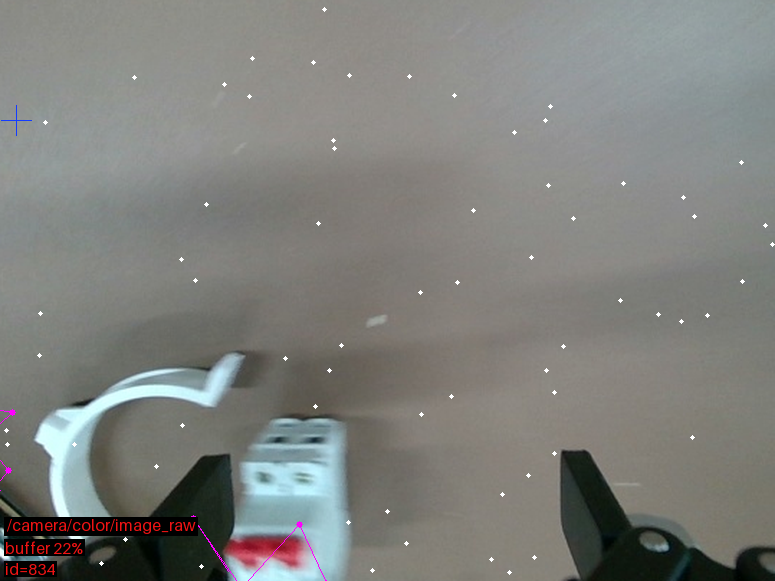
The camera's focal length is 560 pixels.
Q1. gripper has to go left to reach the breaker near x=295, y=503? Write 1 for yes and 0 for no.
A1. 1

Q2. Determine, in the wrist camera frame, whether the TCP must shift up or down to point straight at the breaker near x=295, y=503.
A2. down

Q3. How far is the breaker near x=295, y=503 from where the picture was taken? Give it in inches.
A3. about 9.5 inches

